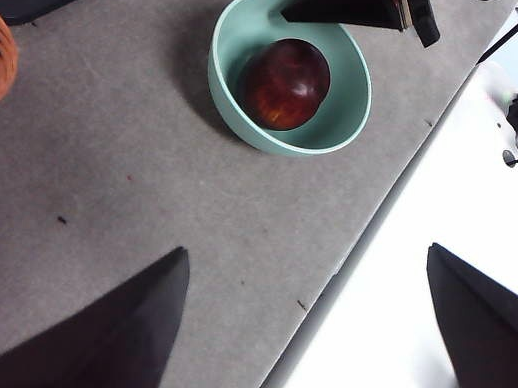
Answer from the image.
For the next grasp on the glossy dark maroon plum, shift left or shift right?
Left.
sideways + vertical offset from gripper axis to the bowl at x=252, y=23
1.6 in left / 1.6 in up.
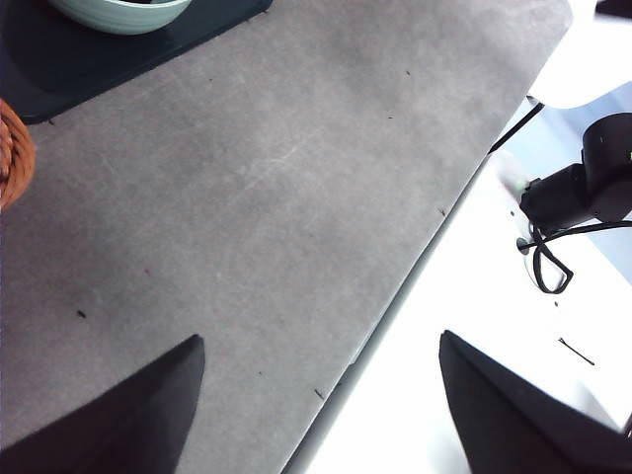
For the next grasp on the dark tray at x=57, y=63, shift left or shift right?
Left.
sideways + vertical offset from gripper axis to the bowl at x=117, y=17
5.1 in left / 4.0 in up.
